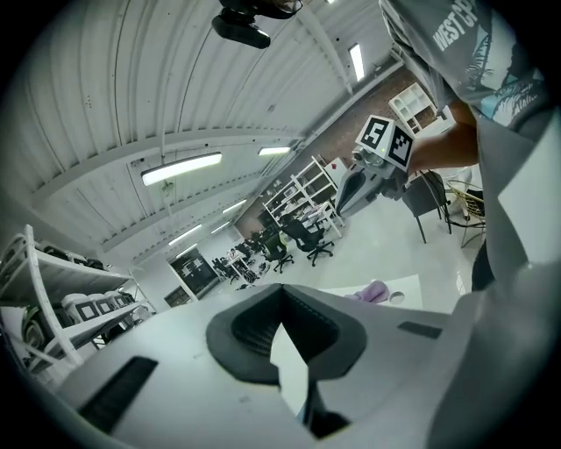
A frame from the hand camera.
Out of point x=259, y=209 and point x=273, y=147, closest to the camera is point x=273, y=147.
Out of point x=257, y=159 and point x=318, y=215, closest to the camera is point x=318, y=215.
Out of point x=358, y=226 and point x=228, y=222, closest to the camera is point x=358, y=226.
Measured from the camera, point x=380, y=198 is 10.2 ft away.
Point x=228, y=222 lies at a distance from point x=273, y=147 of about 11.0 ft.
